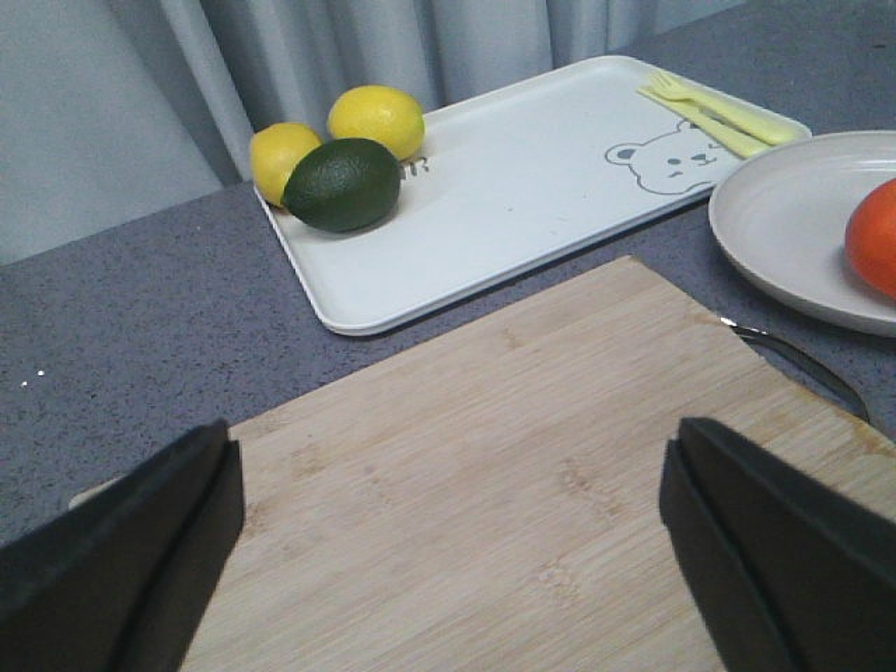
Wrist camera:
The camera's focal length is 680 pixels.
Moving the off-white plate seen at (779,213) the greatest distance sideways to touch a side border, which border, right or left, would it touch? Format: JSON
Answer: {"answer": "left"}
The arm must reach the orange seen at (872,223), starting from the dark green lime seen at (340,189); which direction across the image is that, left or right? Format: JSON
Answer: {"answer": "right"}
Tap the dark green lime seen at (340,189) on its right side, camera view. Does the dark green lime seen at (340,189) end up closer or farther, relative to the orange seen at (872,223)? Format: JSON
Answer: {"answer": "farther"}
